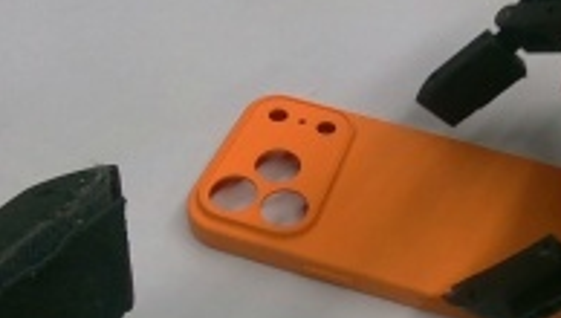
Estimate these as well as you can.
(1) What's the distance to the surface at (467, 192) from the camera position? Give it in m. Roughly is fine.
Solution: 0.23 meters
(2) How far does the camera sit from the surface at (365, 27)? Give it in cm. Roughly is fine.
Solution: 32 centimeters
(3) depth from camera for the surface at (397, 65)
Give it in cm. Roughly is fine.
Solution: 30 centimeters
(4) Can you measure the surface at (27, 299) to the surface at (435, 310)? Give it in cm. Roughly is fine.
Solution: 16 centimeters
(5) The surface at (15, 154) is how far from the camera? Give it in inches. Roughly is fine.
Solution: 10 inches
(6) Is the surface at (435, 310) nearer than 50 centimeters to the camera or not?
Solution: yes
